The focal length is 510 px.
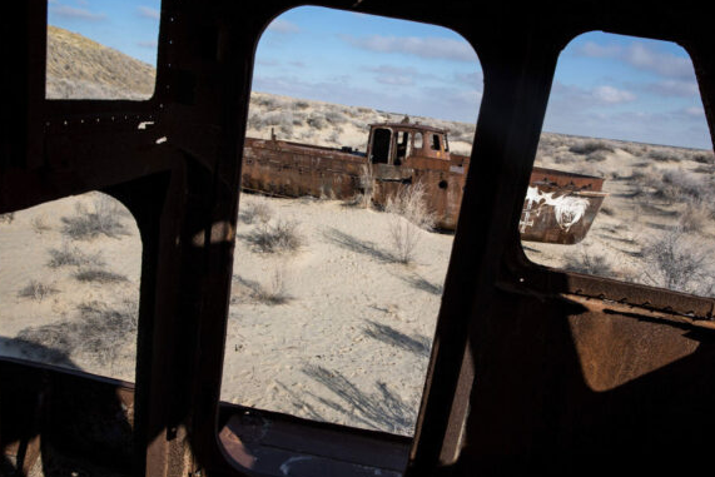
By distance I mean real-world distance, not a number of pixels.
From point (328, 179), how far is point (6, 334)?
694 cm

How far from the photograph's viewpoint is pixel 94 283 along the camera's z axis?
765 cm

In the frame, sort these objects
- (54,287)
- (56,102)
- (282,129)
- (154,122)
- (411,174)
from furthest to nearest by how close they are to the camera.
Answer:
(282,129) → (411,174) → (54,287) → (154,122) → (56,102)

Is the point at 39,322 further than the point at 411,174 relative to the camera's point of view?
No

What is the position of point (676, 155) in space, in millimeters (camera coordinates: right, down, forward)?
(23682, -6130, 37212)

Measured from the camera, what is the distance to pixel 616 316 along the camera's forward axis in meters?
1.94

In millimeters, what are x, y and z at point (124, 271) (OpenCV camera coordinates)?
(-3703, 518, 8232)

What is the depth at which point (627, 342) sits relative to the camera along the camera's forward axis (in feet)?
6.39

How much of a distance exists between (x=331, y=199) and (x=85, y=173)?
1035cm

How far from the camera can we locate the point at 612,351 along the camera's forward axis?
1.95m

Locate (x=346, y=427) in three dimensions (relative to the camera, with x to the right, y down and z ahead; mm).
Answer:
(-65, 1111, 2998)

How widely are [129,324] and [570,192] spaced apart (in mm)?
7704

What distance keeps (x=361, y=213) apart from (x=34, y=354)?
6818 millimetres

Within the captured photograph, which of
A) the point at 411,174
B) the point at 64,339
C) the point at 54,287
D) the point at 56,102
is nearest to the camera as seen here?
the point at 56,102

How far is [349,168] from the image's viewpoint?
1137 cm

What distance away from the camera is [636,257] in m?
11.9

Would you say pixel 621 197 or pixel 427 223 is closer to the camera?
pixel 427 223

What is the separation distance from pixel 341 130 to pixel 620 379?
32622mm

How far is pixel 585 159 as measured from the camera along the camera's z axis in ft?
107

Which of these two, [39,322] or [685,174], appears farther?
[685,174]

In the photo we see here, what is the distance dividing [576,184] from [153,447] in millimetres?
9498

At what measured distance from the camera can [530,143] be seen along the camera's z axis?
1810 millimetres

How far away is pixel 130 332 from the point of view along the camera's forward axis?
632 centimetres
